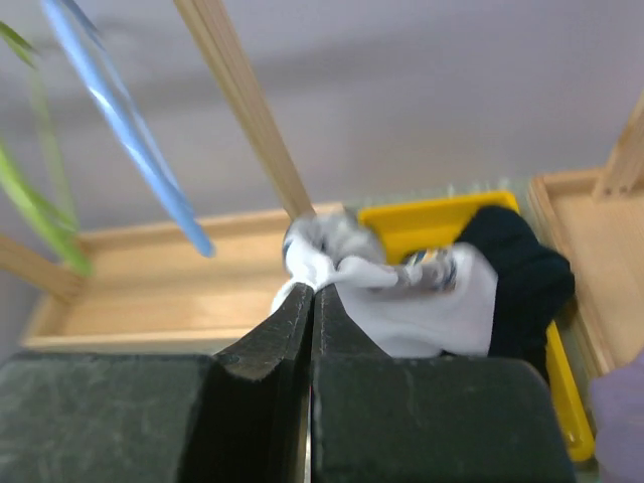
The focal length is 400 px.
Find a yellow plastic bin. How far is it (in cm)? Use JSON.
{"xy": [398, 225], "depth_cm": 67.0}
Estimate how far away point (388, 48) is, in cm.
51.4
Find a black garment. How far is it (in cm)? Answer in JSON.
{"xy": [535, 286], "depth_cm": 49.9}
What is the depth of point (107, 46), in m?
0.518
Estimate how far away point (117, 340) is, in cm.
64.2
